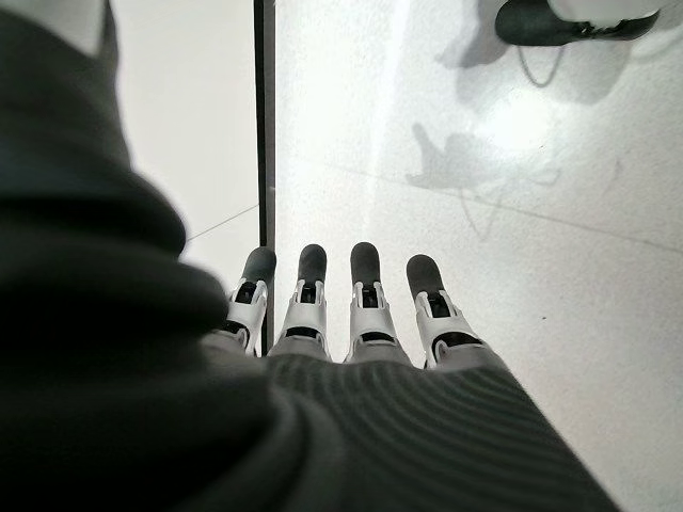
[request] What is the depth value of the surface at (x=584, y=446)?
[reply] I'd say 60.1 cm.
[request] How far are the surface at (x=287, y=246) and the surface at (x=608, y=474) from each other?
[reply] Straight line: 79.0 cm.
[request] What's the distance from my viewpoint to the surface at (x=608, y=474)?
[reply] Approximately 59.7 cm.
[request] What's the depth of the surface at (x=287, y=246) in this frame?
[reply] 74.0 cm.
